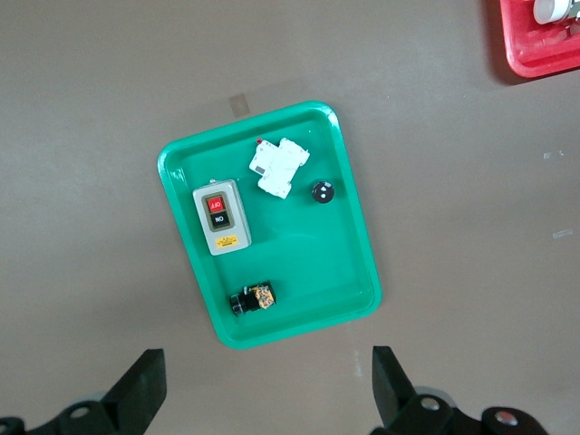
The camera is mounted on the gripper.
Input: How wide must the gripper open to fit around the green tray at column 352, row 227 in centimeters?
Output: ~26.3 centimeters
